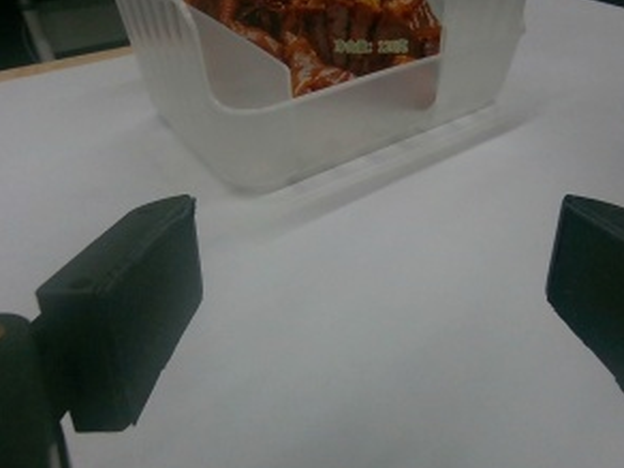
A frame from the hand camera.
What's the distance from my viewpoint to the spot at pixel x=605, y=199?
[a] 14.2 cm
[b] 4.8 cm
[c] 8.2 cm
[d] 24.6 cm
[d] 24.6 cm
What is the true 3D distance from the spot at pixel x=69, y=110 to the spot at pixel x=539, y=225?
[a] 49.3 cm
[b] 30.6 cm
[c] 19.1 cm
[b] 30.6 cm
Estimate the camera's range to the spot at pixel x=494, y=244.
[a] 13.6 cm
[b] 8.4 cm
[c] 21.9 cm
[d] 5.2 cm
[c] 21.9 cm
